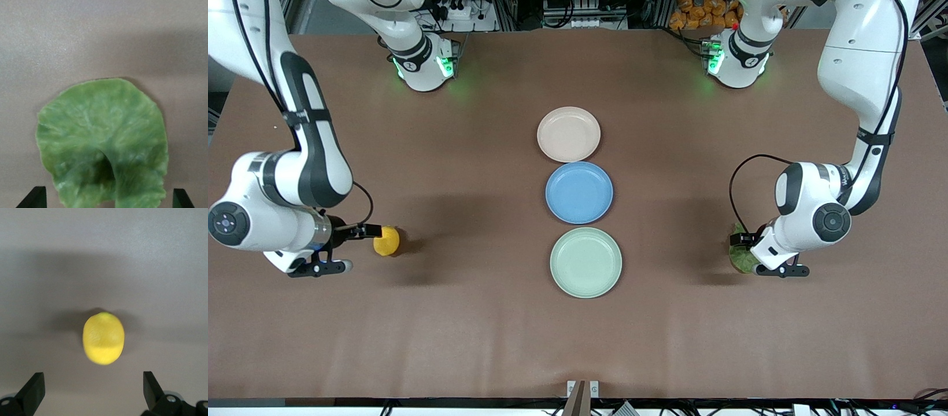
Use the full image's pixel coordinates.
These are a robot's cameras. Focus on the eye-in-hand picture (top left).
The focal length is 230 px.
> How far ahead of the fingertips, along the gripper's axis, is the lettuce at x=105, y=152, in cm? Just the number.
2.5
